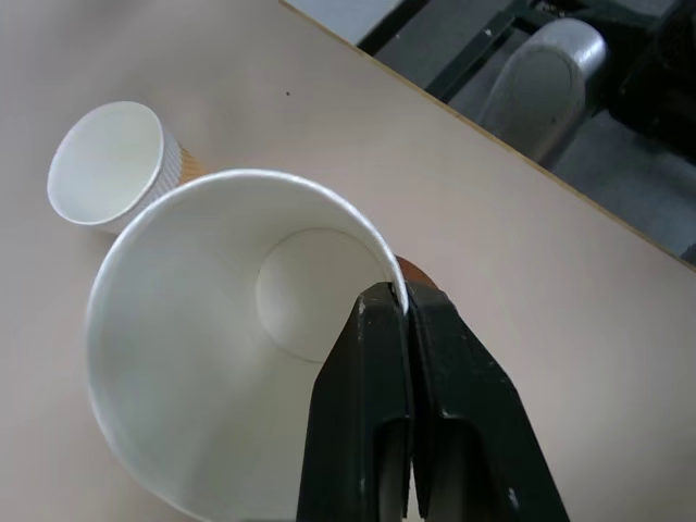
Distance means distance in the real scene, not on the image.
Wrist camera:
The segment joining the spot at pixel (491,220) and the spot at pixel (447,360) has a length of 19.8 cm.
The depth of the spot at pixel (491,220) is 24.7 cm.
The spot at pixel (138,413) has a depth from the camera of 9.7 cm.
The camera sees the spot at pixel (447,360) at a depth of 6.6 cm.
